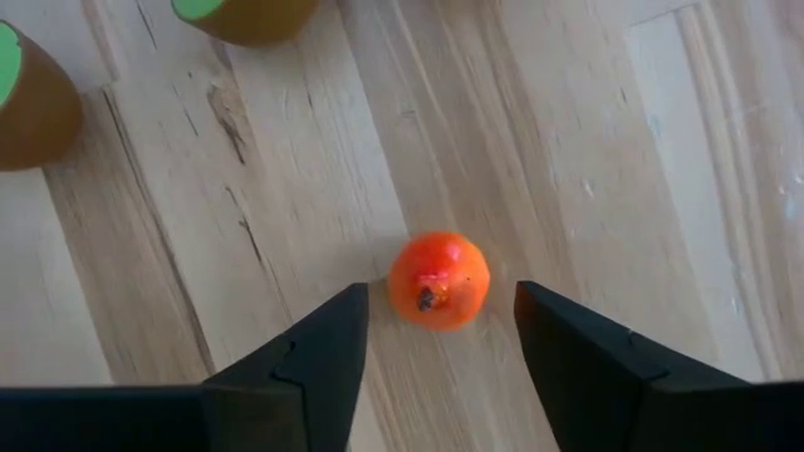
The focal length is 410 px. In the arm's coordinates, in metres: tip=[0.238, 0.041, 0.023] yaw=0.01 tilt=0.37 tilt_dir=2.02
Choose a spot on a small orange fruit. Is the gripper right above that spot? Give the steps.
Small orange fruit: at (440, 278)
Spot straight below the gripper: (451, 289)
Gap right in the picture: about -0.003 m
Gap up in the picture: about 0.003 m
Picture right, in the arm's axes = (cos(yaw), sin(yaw)) = (cos(0.01), sin(0.01)) = (1.000, 0.010)
Picture up, in the arm's axes = (-sin(yaw), cos(yaw)) = (-0.010, 1.000)
Move = gap right * picture right + gap up * picture up = -0.003 * (1.000, 0.010) + 0.003 * (-0.010, 1.000) = (-0.003, 0.003) m
Goal = tip + move = (0.238, 0.041) + (-0.003, 0.003) = (0.235, 0.044) m
Length of the move = sqrt((-0.003)^2 + 0.003^2) = 0.004 m
Lined up (within 0.02 m)? 0.004 < 0.02, so yes
